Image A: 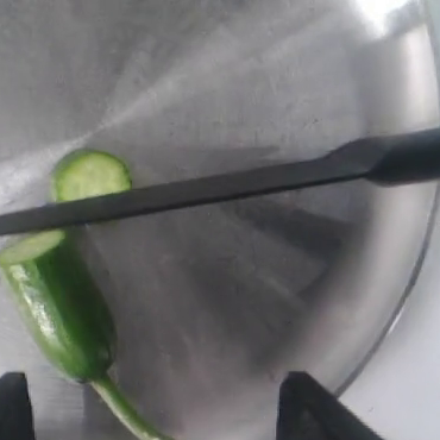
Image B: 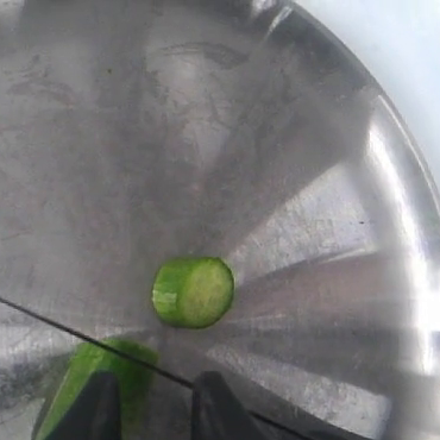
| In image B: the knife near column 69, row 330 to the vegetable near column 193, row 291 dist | 39 mm |
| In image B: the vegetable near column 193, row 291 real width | 27 mm |
